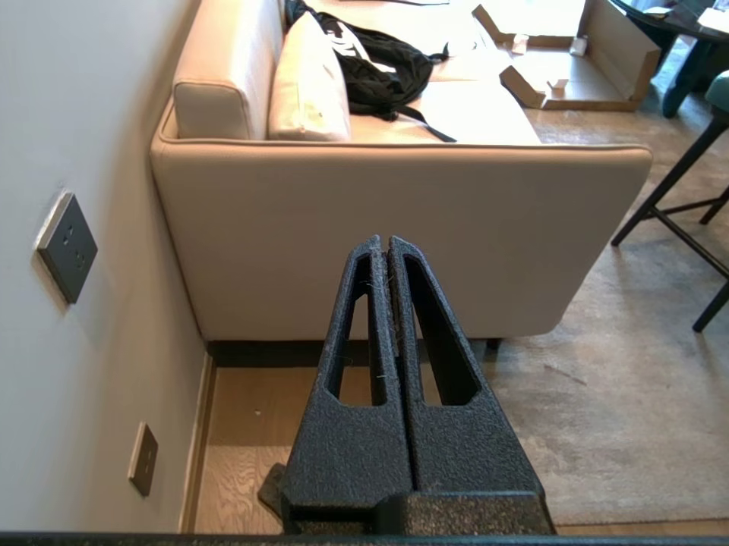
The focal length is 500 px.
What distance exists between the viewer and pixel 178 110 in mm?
747

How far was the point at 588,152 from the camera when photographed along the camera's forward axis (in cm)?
84.5

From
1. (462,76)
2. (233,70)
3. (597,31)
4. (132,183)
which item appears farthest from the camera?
(597,31)

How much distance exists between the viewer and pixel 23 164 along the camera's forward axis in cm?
41.7

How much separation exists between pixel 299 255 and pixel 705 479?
1072mm

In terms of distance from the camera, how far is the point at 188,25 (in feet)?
3.261

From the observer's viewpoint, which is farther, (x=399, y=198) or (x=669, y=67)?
(x=669, y=67)

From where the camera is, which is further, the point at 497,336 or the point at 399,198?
the point at 497,336

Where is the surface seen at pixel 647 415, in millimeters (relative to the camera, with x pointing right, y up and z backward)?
(711, -360, -1271)

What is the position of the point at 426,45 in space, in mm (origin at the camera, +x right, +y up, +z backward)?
(211, 787, -1732)

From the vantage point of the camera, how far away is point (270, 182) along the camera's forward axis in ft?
2.661

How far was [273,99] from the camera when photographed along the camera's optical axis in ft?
3.170

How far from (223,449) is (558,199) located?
35.00 inches

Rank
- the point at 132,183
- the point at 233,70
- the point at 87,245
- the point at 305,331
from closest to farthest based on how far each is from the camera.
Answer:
the point at 87,245, the point at 132,183, the point at 233,70, the point at 305,331

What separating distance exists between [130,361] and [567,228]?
79.0 centimetres

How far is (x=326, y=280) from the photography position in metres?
1.007

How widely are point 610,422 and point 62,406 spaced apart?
3.999 feet

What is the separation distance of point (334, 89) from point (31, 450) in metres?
0.856

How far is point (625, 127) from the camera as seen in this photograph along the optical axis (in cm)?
221.3

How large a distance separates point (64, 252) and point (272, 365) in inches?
33.75

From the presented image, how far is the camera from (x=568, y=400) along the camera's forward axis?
4.204 ft

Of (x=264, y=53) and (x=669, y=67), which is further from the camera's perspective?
(x=669, y=67)

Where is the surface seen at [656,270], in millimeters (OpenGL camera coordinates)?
(930, 7, -1621)
